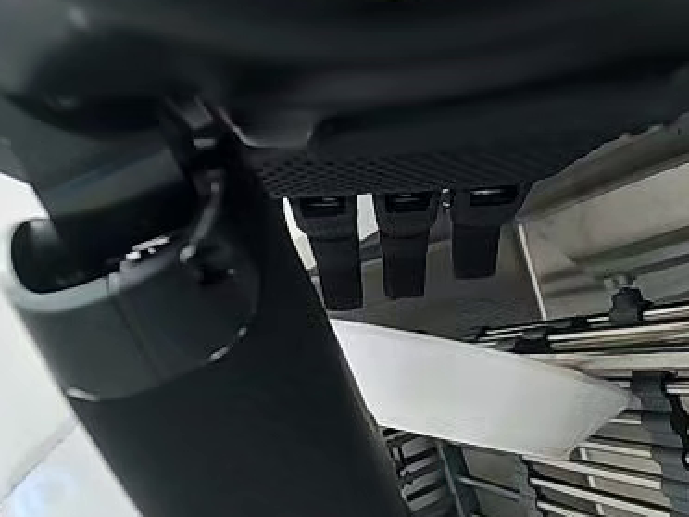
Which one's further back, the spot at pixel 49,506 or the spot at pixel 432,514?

The spot at pixel 49,506 is farther.

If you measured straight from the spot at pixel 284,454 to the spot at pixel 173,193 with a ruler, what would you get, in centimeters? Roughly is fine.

Looks like 3 cm.

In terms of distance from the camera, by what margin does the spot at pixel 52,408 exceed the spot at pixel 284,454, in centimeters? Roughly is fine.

Something like 39 cm.

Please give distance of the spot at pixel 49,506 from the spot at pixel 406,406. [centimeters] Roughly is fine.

It comes to 40 cm.

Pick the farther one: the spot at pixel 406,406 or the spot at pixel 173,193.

The spot at pixel 406,406 is farther.

